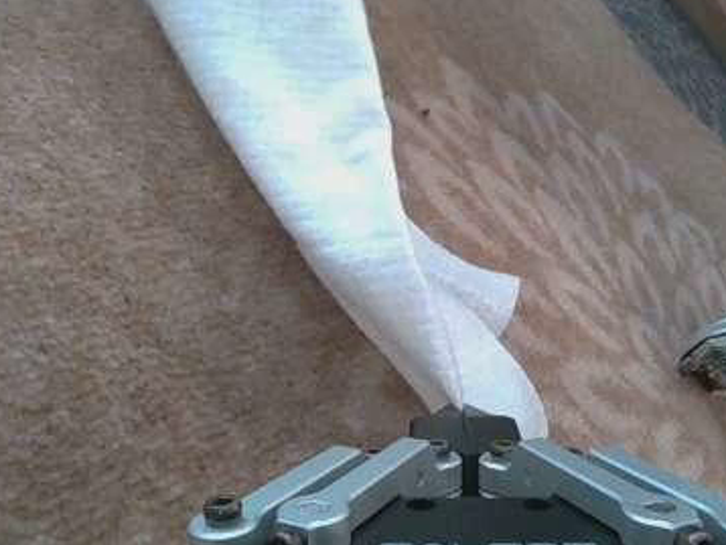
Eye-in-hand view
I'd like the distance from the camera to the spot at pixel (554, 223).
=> Roughly 40.2 centimetres from the viewpoint.
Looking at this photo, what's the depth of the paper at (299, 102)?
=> It's roughly 26.4 centimetres from the lens.
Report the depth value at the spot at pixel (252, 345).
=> About 22.8 centimetres from the camera.
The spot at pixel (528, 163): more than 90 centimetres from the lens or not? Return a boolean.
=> False
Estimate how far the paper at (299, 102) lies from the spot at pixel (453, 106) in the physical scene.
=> Around 15.8 centimetres, point to point.
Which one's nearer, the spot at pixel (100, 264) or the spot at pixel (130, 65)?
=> The spot at pixel (100, 264).
